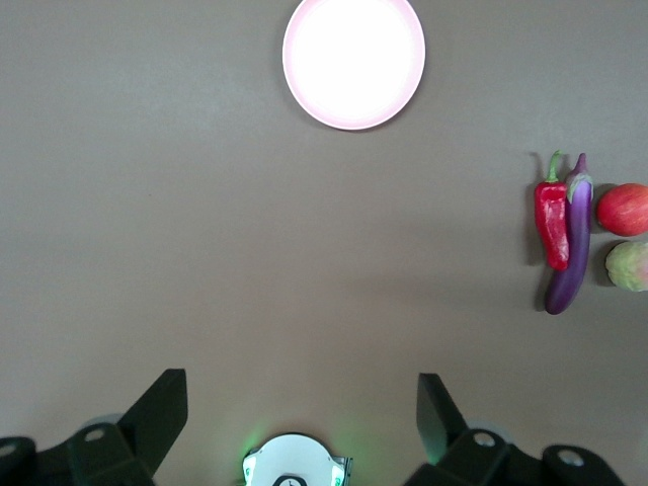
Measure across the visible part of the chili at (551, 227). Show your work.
True size: about 15.9 cm
Opposite edges: (550, 162), (552, 267)
Size in the image = sqrt((552 - 550)^2 + (267 - 162)^2) = 105 px
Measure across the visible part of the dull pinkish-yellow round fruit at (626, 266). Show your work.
True size: about 7.2 cm
Opposite edges: (626, 242), (626, 289)
Size in the image = 289 - 242 = 47 px
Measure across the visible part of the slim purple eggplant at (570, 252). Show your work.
True size: about 22.8 cm
Opposite edges: (560, 312), (586, 167)
Size in the image = sqrt((586 - 560)^2 + (312 - 167)^2) = 147 px
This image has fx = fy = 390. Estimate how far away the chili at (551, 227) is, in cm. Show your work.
Distance = focal length * true size / size in the image = 390 * 15.9 / 105 = 59.1 cm
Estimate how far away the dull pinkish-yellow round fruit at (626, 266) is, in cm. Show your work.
Distance = focal length * true size / size in the image = 390 * 7.2 / 47 = 59.7 cm
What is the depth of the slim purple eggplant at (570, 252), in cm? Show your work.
Distance = focal length * true size / size in the image = 390 * 22.8 / 147 = 60.5 cm
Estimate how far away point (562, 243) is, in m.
0.582
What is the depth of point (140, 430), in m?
0.115
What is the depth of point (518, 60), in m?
0.564
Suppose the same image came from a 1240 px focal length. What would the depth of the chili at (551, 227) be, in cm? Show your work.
Distance = focal length * true size / size in the image = 1240 * 15.9 / 105 = 187.8 cm
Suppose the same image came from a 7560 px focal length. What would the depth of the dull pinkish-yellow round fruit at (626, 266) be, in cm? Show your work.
Distance = focal length * true size / size in the image = 7560 * 7.2 / 47 = 1158.1 cm
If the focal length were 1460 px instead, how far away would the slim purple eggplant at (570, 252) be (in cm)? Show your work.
Distance = focal length * true size / size in the image = 1460 * 22.8 / 147 = 226.4 cm
